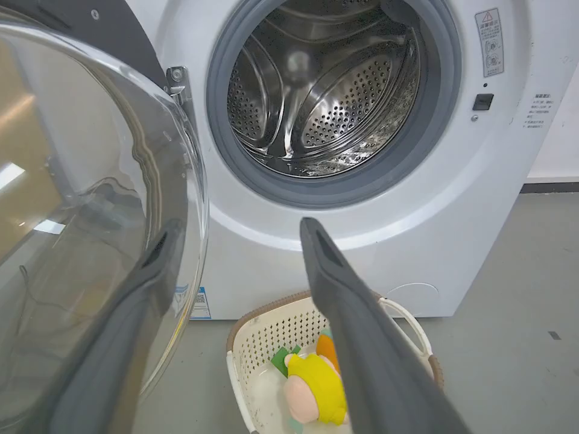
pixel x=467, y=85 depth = 40.8 centimeters
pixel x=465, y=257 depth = 57.2 centimeters
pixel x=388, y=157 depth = 48.0 centimeters
